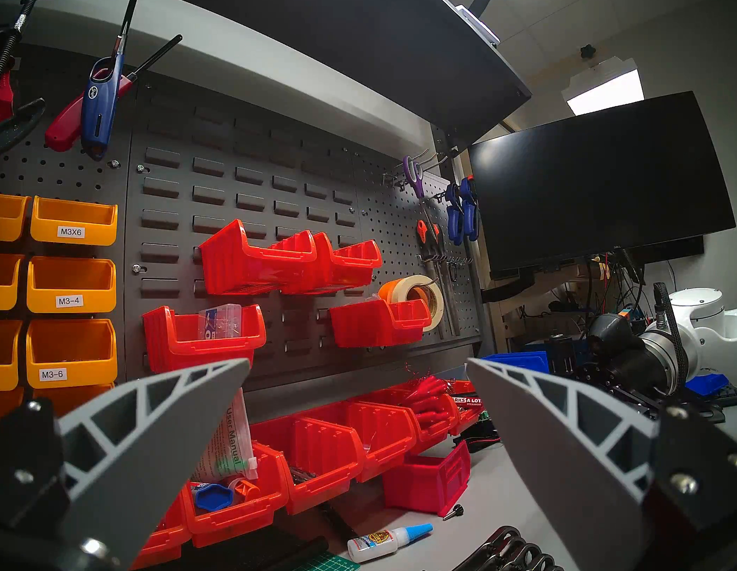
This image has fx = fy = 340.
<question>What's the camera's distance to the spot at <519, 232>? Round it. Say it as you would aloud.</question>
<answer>Eighty-four centimetres</answer>
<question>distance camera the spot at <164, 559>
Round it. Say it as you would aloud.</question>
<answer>Twenty-five centimetres</answer>
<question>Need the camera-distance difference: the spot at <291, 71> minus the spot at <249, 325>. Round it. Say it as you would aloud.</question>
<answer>Forty-six centimetres</answer>
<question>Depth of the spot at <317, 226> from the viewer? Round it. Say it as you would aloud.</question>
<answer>Sixty-seven centimetres</answer>
